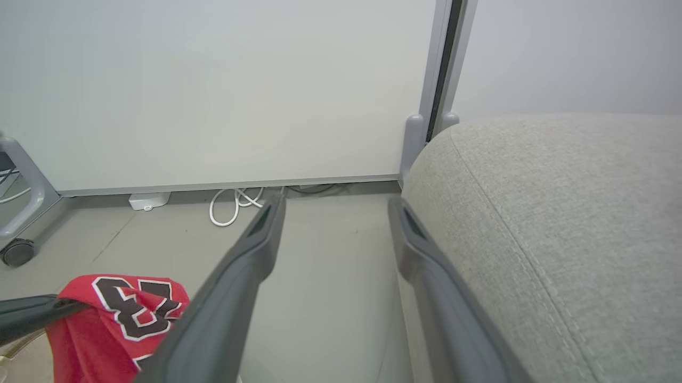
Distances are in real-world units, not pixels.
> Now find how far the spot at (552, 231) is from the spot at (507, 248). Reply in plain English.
30 millimetres
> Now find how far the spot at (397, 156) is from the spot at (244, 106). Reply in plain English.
372 millimetres
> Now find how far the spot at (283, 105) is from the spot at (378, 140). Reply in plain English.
230 millimetres
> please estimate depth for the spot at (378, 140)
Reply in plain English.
Looks like 620 millimetres.
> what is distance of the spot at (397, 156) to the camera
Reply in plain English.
Roughly 652 millimetres from the viewpoint.
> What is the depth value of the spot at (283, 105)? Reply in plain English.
The camera is 556 millimetres from the spot at (283, 105).
